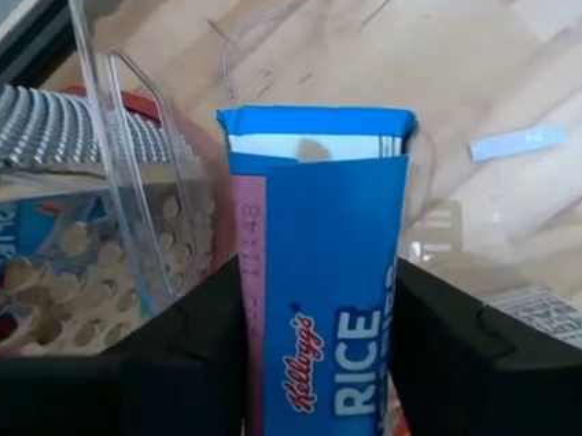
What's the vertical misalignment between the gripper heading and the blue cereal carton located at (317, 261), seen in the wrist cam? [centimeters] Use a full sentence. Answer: For the arm to point straight at the blue cereal carton located at (317, 261), its up/down shift in the gripper's own frame is 2.3 centimetres up.
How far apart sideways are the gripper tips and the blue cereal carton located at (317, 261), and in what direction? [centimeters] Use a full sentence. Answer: Lining my fingers up with the blue cereal carton located at (317, 261) takes a sideways move of 0.4 centimetres left.
